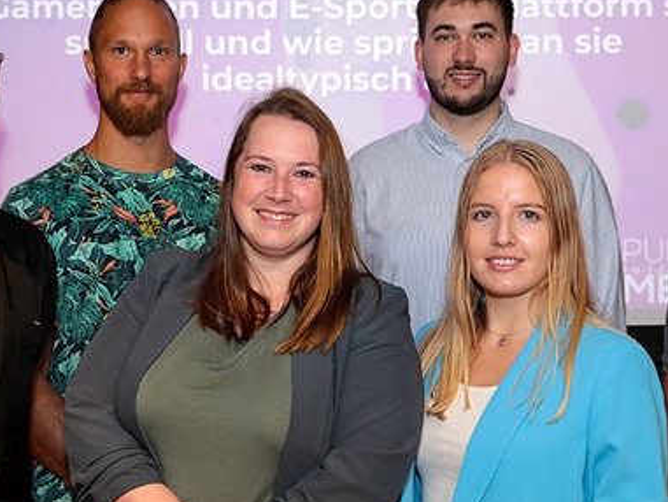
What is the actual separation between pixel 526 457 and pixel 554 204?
0.49 m

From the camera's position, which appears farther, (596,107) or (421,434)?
(596,107)

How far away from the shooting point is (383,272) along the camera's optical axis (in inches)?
122

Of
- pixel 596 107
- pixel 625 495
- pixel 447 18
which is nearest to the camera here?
pixel 625 495

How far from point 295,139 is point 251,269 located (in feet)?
0.94

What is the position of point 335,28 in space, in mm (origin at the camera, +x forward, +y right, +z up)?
(4003, 7, 818)

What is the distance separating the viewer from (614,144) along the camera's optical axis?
158 inches

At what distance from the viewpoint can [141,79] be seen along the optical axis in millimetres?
3129

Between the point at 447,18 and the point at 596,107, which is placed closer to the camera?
the point at 447,18

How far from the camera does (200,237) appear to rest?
2996mm

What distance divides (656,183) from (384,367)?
7.55ft

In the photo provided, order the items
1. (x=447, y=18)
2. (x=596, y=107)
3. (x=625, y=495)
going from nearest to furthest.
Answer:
(x=625, y=495) < (x=447, y=18) < (x=596, y=107)

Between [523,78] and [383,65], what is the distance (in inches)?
20.5

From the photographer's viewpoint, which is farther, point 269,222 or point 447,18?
point 447,18

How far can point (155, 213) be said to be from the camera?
9.89 feet

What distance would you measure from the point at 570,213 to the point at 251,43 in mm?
2138

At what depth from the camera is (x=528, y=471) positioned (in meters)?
1.98

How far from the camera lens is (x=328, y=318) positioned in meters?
2.08

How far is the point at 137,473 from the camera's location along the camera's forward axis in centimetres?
199

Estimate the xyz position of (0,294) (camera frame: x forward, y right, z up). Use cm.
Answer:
(231, -71, -9)

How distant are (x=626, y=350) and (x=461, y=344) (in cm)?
34

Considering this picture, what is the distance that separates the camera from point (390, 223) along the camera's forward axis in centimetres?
313

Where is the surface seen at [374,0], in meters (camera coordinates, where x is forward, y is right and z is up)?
(3.99, 0.15, 0.92)
